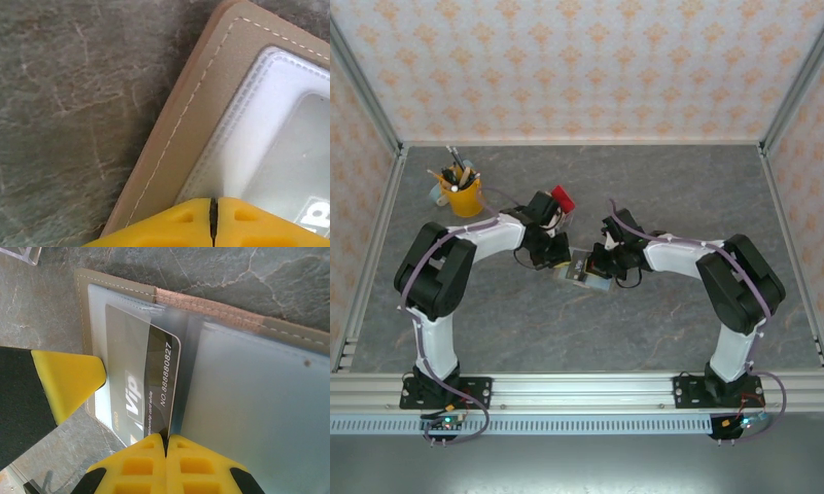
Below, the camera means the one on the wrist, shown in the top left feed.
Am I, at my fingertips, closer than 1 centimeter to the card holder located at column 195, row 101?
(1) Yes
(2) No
(2) No
